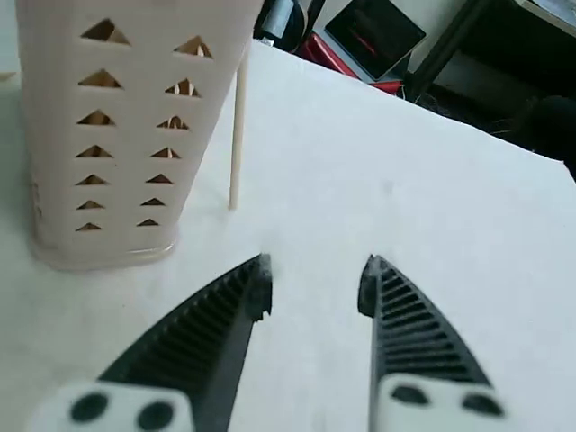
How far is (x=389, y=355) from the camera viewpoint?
0.291 feet

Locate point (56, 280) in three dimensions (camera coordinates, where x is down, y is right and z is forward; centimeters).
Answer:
(3.9, -12.6, 22.9)

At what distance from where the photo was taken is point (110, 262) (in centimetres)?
24.6

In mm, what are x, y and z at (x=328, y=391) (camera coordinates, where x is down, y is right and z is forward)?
(109, 27, 247)

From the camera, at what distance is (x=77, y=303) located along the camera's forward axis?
0.225 metres

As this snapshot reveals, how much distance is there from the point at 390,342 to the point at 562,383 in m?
0.316

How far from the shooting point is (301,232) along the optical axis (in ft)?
1.041

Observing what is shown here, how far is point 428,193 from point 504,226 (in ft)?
0.293

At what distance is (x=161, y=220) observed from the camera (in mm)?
237

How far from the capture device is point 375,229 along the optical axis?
35.2 cm

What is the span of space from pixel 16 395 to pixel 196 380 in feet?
0.506

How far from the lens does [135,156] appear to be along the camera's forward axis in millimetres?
193

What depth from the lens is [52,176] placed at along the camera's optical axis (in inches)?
7.51

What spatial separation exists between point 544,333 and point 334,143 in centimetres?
24.9

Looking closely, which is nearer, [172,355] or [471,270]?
[172,355]

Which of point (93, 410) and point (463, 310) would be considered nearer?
point (93, 410)

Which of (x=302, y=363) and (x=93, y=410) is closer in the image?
(x=93, y=410)
